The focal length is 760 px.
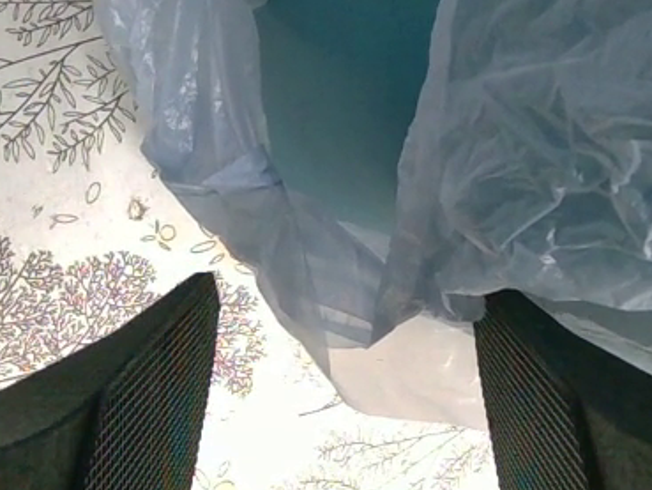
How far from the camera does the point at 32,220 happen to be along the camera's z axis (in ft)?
0.791

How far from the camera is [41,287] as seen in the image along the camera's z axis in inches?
9.63

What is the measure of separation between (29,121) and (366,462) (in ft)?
0.630

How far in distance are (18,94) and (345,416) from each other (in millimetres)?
176

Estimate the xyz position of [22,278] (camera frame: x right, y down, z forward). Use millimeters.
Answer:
(-94, 10, 241)

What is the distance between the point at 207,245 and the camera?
0.277 m

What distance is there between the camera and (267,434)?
298 millimetres

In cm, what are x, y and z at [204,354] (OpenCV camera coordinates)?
(-2.2, 1.9, 13.9)

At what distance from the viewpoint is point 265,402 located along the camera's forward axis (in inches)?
11.66

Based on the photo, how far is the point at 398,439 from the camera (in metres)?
0.337

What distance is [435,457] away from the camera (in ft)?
1.154

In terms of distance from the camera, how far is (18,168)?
0.237 meters

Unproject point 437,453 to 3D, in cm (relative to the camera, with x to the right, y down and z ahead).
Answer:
(5.1, 9.4, 35.1)

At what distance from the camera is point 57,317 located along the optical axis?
24.8 centimetres

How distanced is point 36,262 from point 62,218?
16 millimetres
